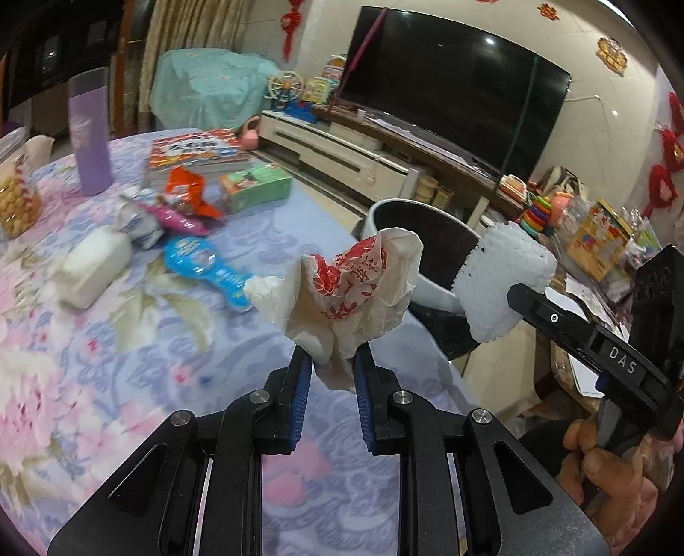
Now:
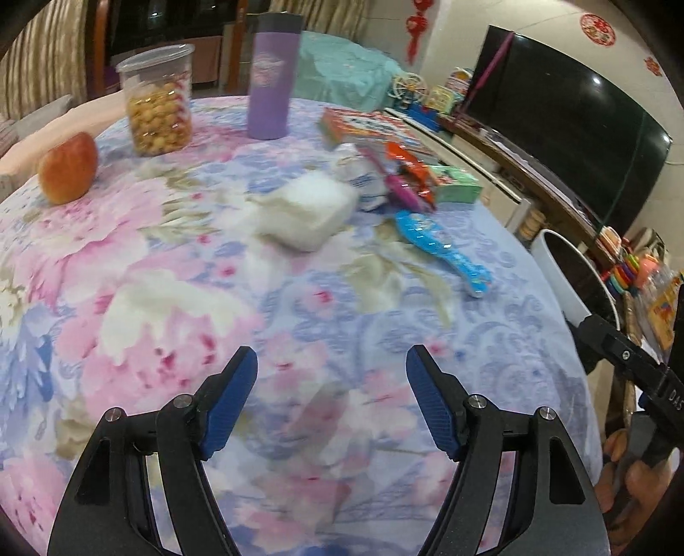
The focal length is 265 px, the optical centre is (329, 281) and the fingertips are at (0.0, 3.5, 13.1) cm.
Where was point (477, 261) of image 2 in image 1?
[256, 267]
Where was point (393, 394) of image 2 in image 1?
[141, 423]
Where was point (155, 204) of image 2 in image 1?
[11, 288]
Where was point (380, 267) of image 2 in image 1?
[138, 307]
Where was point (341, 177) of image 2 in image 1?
[118, 226]
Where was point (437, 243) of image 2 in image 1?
[195, 265]
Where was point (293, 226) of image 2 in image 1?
[67, 292]
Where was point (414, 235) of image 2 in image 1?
[175, 263]
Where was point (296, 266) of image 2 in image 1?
[79, 323]
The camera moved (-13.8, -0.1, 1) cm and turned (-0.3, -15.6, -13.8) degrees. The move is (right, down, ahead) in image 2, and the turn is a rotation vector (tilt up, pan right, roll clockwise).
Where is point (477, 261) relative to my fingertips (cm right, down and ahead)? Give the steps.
Match in image 1: (256, 267)
Lens distortion: too large to triangulate
Depth by eye ≈ 22.8 cm
Right of the camera ≈ 14.4 cm
Down from the camera ≈ -2.0 cm
From the fingertips = (right, down, depth) − fingertips = (14.4, -2.0, 22.8) − (0.0, 3.5, 13.1) = (14.4, -5.5, 9.7) cm
Between the fingers? no
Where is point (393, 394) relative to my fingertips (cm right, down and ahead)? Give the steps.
Match in image 1: (141, 423)
Lens distortion: too large to triangulate
Depth by eye ≈ 13.7 cm
Right of the camera ≈ 3.7 cm
Down from the camera ≈ 6.4 cm
From the fingertips = (right, down, depth) − fingertips = (3.7, 6.4, 13.7) − (0.0, 3.5, 13.1) = (3.7, 2.9, 0.6) cm
Between the fingers? no
